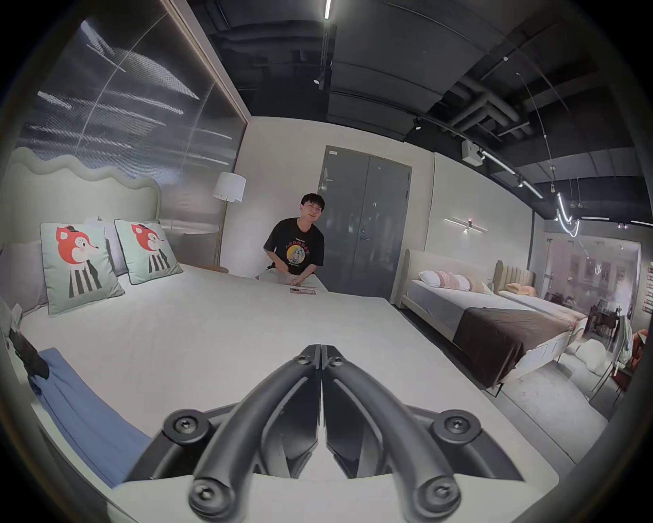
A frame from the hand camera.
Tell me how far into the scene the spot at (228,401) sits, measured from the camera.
Roughly 30 cm.

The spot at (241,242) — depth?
Roughly 270 cm.

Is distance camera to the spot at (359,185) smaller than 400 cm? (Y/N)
Y.

